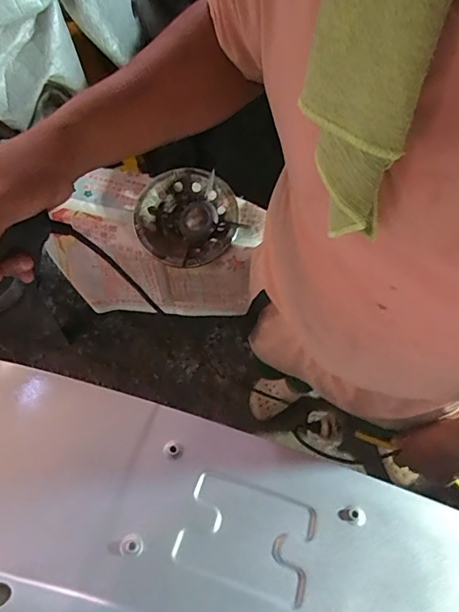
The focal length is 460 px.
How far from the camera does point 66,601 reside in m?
0.44

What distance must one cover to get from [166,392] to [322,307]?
111.6 cm

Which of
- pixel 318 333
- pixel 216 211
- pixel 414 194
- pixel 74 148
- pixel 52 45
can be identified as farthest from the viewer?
pixel 52 45

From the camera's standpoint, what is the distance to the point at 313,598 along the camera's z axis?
0.47 meters

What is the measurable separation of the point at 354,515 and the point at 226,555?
157 millimetres

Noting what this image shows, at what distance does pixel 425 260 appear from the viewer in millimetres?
320

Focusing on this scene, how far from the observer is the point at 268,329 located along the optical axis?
25.85 inches

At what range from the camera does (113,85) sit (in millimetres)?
391

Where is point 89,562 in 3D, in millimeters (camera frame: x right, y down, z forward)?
(-143, 262, 467)

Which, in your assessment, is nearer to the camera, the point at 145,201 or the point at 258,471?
the point at 258,471

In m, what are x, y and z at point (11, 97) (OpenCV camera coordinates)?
(-0.696, -0.667, 1.461)

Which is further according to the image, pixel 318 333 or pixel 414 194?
pixel 318 333

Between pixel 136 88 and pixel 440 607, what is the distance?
60.6 centimetres

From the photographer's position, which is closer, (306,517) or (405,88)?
(405,88)

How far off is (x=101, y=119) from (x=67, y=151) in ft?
0.15

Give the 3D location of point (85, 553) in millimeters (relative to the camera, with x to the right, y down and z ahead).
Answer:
(-149, 256, 473)

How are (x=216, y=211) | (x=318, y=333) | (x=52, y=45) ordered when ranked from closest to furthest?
(x=318, y=333), (x=216, y=211), (x=52, y=45)

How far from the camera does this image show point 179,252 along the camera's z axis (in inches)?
35.40

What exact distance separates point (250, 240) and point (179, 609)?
0.64 metres

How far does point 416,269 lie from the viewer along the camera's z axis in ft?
1.08

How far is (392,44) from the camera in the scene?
204mm

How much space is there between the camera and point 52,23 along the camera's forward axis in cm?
128.3

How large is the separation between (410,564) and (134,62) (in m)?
0.59
